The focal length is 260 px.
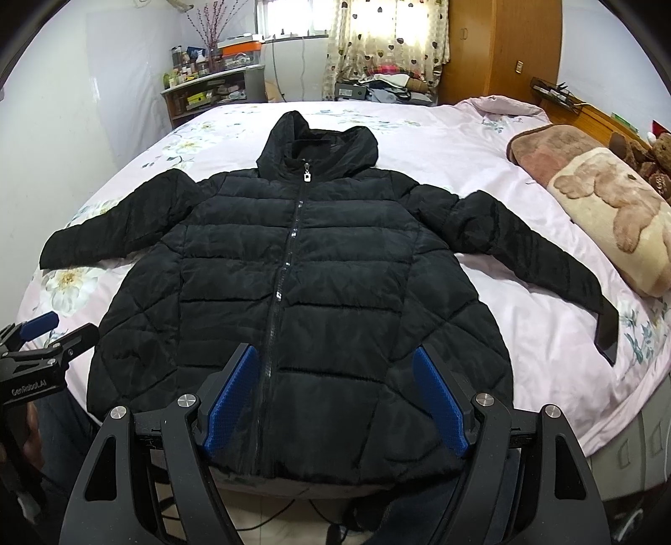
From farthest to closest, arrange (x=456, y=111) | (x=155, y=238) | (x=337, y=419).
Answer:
1. (x=456, y=111)
2. (x=155, y=238)
3. (x=337, y=419)

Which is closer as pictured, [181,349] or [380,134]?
[181,349]

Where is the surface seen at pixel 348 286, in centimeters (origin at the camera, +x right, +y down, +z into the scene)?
(1.8, 0.6, 29.7)

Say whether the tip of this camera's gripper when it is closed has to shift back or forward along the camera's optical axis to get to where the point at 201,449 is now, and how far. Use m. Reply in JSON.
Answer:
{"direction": "back", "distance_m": 0.070}

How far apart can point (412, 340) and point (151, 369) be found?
29.1 centimetres

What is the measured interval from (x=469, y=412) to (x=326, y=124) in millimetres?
944

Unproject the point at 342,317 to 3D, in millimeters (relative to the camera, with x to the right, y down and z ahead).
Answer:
(11, 38, 272)

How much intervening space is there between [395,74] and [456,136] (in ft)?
3.532

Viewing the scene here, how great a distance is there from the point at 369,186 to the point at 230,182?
26.8 cm

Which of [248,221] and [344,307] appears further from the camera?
[248,221]

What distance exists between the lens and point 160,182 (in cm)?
38.8

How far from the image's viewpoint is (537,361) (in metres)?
0.251

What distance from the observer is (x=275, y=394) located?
221 mm

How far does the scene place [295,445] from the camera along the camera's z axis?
0.190m

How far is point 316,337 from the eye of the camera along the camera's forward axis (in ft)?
0.845

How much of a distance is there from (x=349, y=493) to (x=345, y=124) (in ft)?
3.269

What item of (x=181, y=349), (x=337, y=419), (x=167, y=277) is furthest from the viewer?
(x=167, y=277)

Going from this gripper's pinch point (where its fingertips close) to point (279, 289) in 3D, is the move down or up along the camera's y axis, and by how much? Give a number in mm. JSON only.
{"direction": "up", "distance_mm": 28}

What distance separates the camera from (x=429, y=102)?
4.594ft

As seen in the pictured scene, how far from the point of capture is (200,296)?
29.2 cm

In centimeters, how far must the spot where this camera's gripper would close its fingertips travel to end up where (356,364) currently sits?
12.0

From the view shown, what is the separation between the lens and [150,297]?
28.1 centimetres

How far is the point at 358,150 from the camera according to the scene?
19.31 inches

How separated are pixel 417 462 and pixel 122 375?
320 millimetres

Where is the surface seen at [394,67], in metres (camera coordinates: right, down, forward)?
(0.441, -1.542, 1.347)

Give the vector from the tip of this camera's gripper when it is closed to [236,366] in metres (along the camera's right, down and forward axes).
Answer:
(-0.041, -0.002, -0.031)

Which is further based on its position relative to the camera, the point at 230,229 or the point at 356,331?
the point at 230,229
